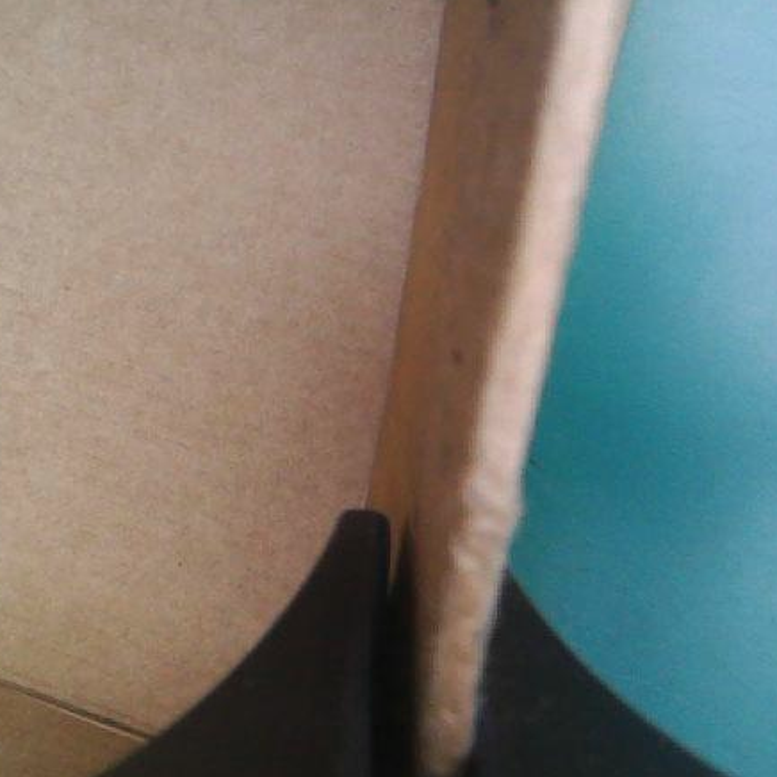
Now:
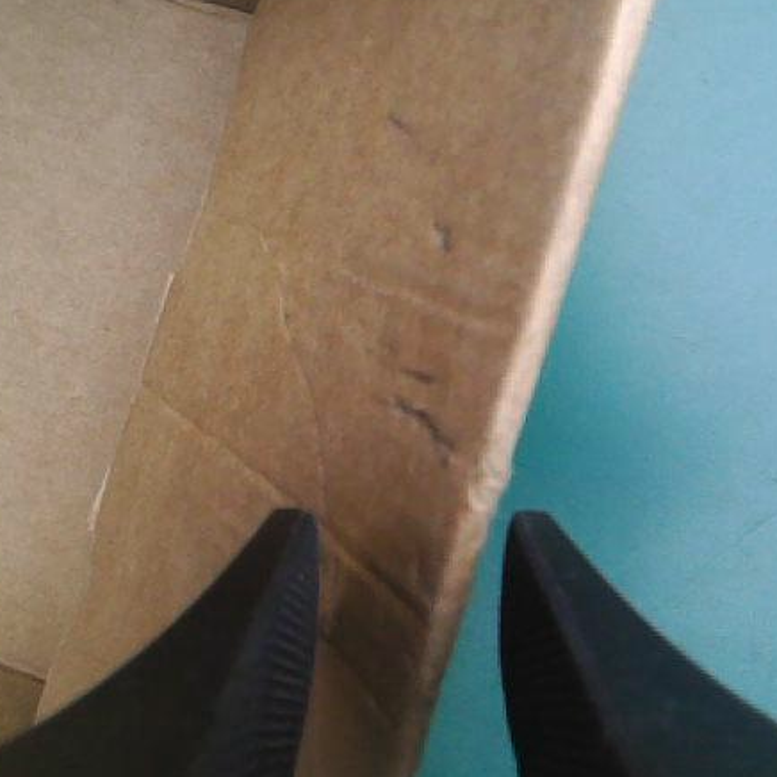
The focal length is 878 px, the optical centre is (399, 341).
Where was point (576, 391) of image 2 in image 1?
[725, 313]
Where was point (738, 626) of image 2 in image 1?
out of view
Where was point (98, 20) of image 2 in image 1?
out of view
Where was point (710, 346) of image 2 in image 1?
out of view
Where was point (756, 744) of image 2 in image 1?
on the gripper
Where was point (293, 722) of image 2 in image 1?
on the gripper
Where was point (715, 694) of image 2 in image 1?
on the gripper
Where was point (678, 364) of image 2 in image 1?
out of view
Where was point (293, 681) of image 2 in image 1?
on the gripper
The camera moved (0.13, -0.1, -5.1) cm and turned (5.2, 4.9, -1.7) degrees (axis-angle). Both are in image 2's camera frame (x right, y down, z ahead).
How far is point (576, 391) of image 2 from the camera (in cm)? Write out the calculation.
Match in image 1: (725, 313)
Lens distortion: small
Without the rotation = (725, 313) rotated by (-5.2, -4.9, 1.7) degrees = (642, 401)
Shift in x = 642 − 576 = 66 px
Pixels from centre = 642 − 399 = 243 px
Depth = (focal length × move right − pixels from centre × move ahead) / shift = (878 × 0.13 − 243 × (-5.1)) / 66 = (114.14 − (-1239.3)) / 66 = 1353.44 / 66 = 20.5 cm
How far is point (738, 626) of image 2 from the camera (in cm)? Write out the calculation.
Match in image 1: out of view, so can't triangulate
Depth ≈ 20.4 cm
